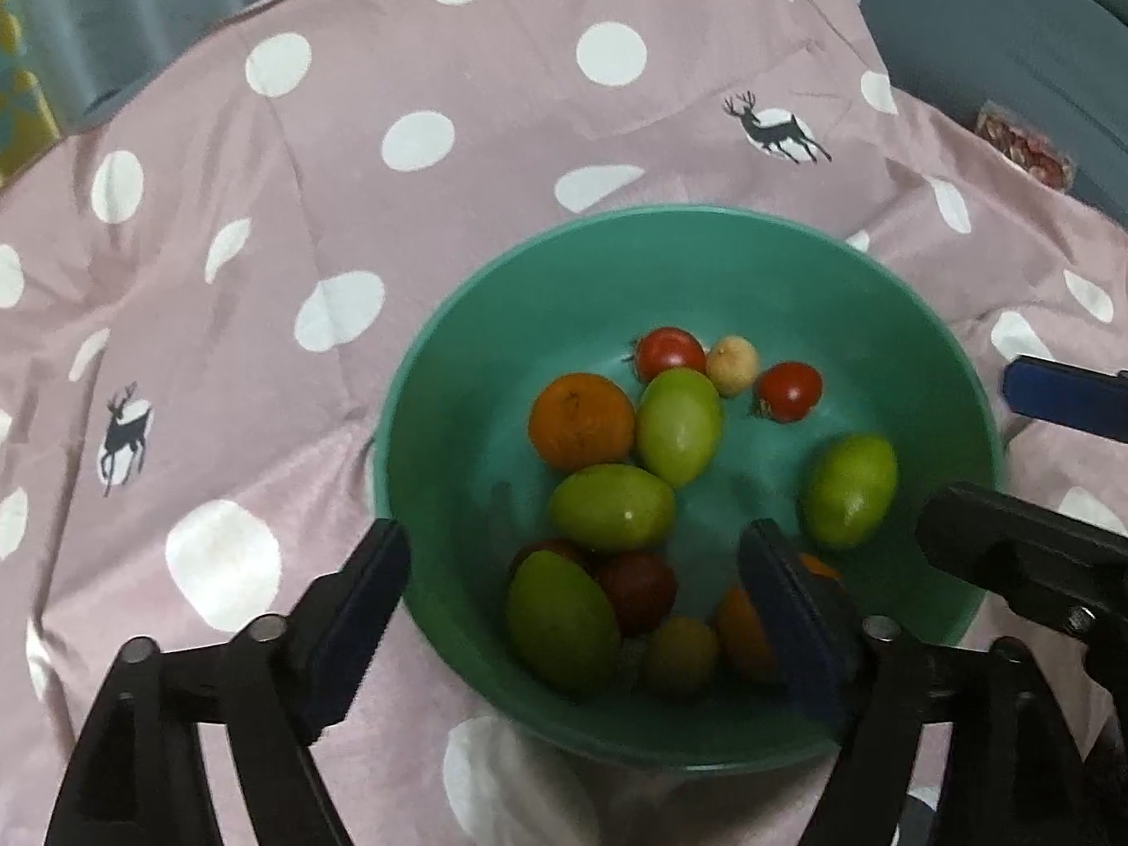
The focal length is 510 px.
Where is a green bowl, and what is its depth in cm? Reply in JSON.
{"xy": [500, 321], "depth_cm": 20.2}
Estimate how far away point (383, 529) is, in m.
0.098
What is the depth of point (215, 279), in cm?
34.1
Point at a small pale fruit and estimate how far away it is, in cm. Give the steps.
Position in the image: (732, 363)
Opposite edges: (717, 342), (749, 388)
Apparent size = sqrt((749 - 717)^2 + (388 - 342)^2) = 56 px
Actual size ≈ 2.6 cm
Depth = focal length * actual size / apparent size = 510 * 2.6 / 56 = 23.7 cm
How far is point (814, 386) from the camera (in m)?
0.212
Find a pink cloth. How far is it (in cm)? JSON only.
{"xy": [417, 73], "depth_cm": 39.8}
